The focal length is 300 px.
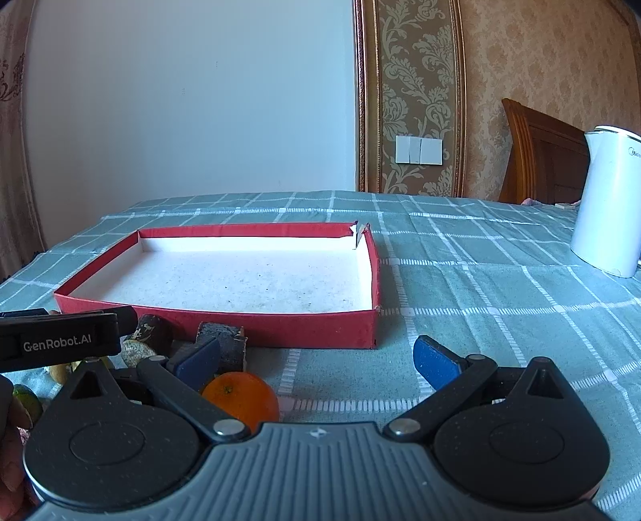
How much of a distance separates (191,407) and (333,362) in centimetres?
15.5

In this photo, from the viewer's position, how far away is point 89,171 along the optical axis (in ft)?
2.589

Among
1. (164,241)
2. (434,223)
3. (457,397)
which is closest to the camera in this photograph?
(457,397)

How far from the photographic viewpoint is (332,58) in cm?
76.2

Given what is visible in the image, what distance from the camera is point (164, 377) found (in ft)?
0.247

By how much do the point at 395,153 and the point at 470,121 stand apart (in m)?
0.379

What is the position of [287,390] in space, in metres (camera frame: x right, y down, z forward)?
(-0.019, 0.080, 0.183)

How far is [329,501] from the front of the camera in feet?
0.122

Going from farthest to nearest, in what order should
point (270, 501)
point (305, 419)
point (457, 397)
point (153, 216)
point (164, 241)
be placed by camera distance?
1. point (153, 216)
2. point (164, 241)
3. point (305, 419)
4. point (457, 397)
5. point (270, 501)

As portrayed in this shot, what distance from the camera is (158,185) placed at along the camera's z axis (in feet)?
2.853

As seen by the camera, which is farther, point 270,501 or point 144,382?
point 144,382

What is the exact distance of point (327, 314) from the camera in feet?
0.663

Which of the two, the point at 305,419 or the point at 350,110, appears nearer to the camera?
the point at 305,419

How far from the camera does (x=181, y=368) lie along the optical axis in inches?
3.51

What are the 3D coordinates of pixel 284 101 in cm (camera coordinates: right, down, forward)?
(-10.2, -50.7, 81.6)

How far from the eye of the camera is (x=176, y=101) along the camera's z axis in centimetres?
77.0

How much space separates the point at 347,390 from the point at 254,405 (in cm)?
7.0

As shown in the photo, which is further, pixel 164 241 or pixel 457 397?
pixel 164 241

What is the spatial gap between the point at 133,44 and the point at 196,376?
43.86 inches

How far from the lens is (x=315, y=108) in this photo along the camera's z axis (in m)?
0.831

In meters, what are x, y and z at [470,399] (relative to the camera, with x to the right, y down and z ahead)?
(0.041, 0.035, 0.067)

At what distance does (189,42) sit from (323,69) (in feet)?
1.477
